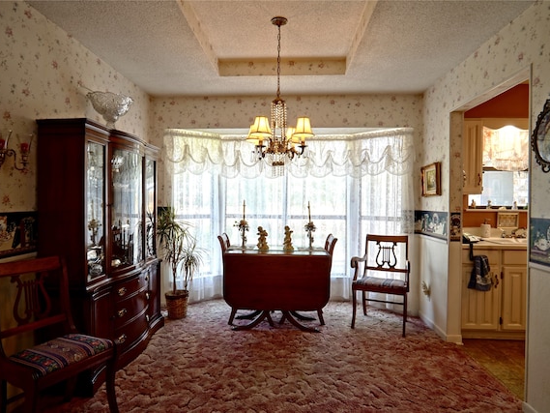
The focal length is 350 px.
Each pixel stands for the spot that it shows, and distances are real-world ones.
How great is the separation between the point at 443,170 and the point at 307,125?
4.96 ft

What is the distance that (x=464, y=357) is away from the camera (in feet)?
9.67

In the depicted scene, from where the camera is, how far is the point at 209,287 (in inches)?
177

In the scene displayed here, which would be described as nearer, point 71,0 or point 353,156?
point 71,0

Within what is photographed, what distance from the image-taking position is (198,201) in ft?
14.5

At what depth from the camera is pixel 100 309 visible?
93.5 inches

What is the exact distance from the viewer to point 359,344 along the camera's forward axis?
3.15 m

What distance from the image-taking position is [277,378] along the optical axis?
254 centimetres

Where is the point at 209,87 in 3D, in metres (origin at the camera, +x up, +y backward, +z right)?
(1.27, -3.77, -0.71)

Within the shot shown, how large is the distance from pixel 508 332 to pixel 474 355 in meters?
0.58

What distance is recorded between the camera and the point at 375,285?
3480mm

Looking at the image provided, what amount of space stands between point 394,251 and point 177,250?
97.7 inches

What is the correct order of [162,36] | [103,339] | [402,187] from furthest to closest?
[402,187] > [162,36] > [103,339]

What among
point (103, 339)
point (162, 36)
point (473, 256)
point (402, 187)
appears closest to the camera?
point (103, 339)

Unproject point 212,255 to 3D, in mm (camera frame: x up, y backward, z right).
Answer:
(-630, -4500, -805)

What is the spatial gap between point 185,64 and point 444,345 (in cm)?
339

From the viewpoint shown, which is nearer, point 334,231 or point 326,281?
point 326,281

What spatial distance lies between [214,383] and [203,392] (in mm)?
126

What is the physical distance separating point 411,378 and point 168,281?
2820 mm

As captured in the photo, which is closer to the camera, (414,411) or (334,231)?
(414,411)

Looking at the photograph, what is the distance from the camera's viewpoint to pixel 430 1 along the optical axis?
86.4 inches

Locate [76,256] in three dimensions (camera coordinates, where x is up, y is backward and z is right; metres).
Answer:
(-0.32, -2.22, -1.26)

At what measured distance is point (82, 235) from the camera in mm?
2214
